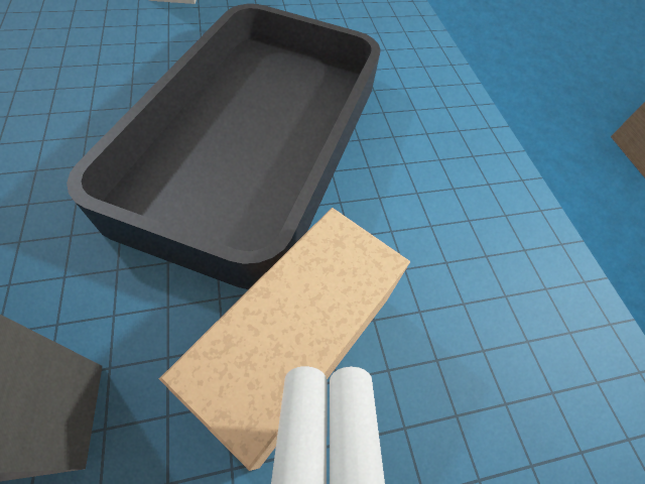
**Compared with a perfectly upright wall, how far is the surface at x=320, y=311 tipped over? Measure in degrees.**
about 90 deg

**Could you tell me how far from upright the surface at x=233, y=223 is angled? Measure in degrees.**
about 90 deg

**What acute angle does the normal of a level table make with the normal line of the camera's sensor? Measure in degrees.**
about 31 deg

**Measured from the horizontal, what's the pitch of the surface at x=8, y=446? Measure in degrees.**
about 90 deg

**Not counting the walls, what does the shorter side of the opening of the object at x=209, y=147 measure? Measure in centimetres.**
about 9.5 cm

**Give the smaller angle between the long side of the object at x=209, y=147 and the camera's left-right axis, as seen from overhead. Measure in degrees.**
about 70 deg

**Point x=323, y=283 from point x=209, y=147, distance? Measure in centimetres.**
about 12.1 cm

